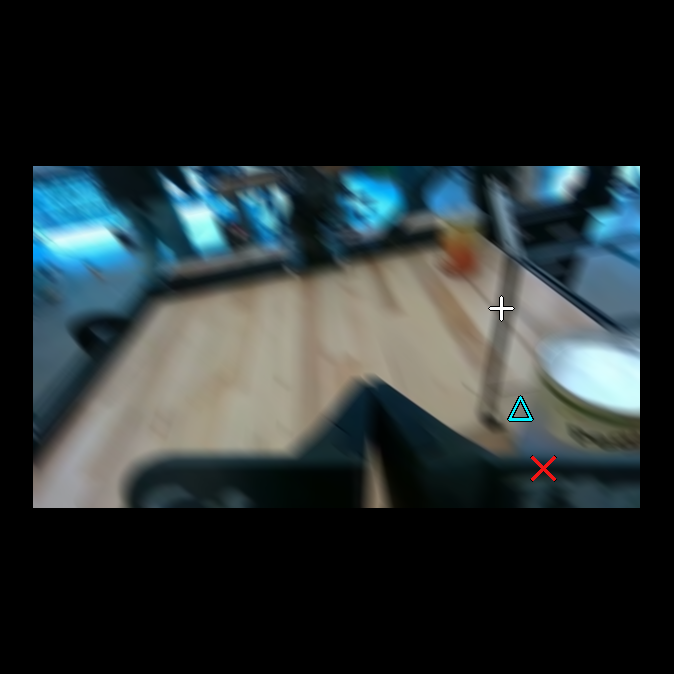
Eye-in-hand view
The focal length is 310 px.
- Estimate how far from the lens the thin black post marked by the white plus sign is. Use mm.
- About 229 millimeters from the camera.
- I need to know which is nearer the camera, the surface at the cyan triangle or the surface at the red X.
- The surface at the red X, by the look of it.
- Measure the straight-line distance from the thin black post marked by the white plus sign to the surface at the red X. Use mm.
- They're about 220 millimeters apart.
